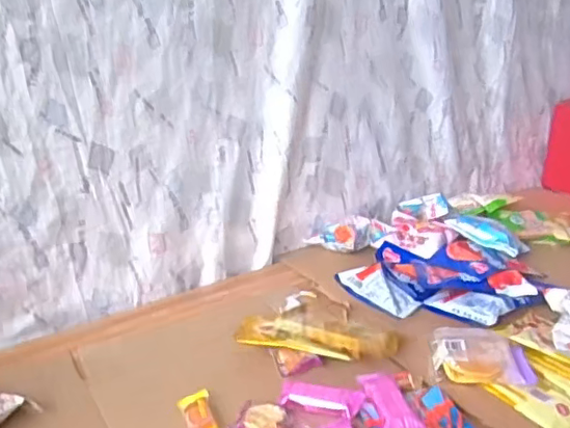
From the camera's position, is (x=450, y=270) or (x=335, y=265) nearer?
(x=450, y=270)

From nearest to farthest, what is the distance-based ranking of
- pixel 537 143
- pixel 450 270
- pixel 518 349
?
pixel 518 349, pixel 450 270, pixel 537 143

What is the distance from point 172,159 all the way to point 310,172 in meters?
0.243

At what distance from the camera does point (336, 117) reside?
0.999 m

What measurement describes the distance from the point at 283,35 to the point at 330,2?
3.85 inches

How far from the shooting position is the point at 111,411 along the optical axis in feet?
2.193

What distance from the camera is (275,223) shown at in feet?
3.207

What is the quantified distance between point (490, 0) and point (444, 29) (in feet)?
0.454

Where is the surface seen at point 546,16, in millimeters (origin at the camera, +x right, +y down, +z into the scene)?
(536, -405, 1241)

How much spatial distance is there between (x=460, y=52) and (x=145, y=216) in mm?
657

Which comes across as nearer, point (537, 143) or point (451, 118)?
point (451, 118)

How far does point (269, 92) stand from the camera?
2.987ft

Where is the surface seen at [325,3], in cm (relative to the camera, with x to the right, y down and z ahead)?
(6.2, -32.1, 92.4)

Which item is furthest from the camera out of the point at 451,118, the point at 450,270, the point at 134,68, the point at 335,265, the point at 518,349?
the point at 451,118

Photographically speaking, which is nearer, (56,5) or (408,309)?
(56,5)

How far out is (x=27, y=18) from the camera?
0.707 m

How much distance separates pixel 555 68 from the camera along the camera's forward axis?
129.3cm

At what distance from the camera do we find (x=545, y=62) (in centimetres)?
126.9

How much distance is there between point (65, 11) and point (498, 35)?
2.601 feet

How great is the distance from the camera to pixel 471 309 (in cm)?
81.1

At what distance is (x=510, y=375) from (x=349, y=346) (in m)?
0.182

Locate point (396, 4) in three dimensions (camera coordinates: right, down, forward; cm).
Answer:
(18.4, -34.7, 100.4)

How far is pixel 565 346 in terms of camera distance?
0.695m
